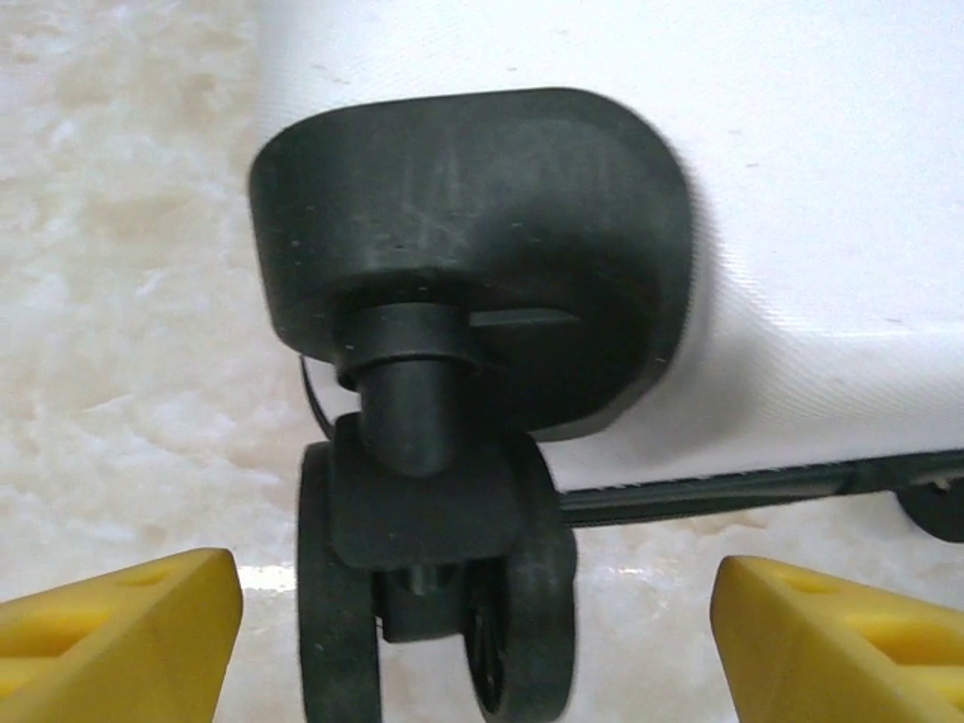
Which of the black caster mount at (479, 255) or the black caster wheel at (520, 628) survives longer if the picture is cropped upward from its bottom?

The black caster mount

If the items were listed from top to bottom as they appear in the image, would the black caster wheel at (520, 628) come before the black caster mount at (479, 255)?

No

